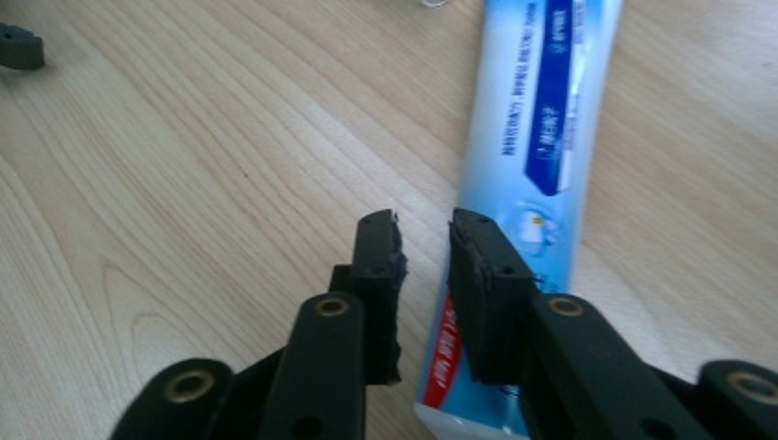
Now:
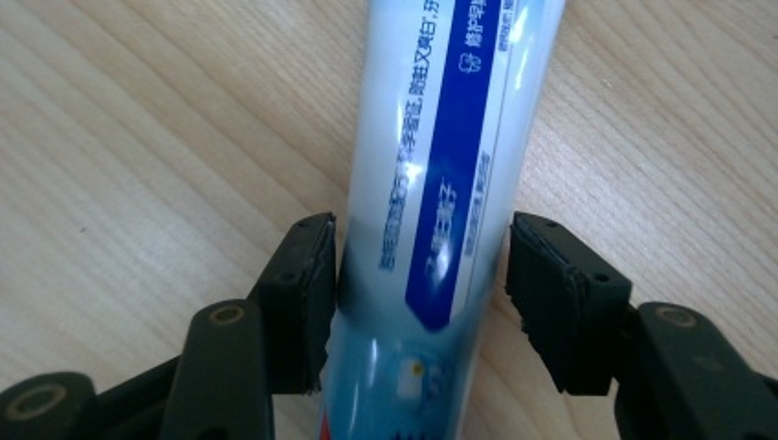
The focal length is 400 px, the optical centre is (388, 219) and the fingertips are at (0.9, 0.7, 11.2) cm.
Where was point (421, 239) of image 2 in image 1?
[534, 137]
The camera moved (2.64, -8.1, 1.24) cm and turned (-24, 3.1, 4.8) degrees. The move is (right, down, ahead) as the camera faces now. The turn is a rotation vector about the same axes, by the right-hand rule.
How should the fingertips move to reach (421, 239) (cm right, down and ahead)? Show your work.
In image 1: (534, 137)
Lens distortion: small
Without the rotation = (534, 137) rotated by (24, -3.1, -4.8) degrees = (521, -78)
Disparity in y = -78 - 239 = -317 px
Pixels from centre = -78 - 219 = -297 px
Depth = (focal length × move down - pixels from centre × move ahead) / disparity = (400 × (-8.1) - (-297) × 1.24) / (-317) = (-3240 - (-368.28)) / (-317) = -2871.72 / (-317) = 9.1 cm
Right of the camera = (x - centre x) × depth / focal length = (421 - 388) × 9.1 / 400 = 0.8 cm
Down from the camera = (y - centre y) × depth / focal length = (239 - 219) × 9.1 / 400 = 0.5 cm
From the fingertips = (right, down, depth) - fingertips = (0.8, 0.5, 9.1) - (0.9, 0.7, 11.2) = (-0.1, -0.2, -2.1) cm
Is that point where the fingertips would close? yes
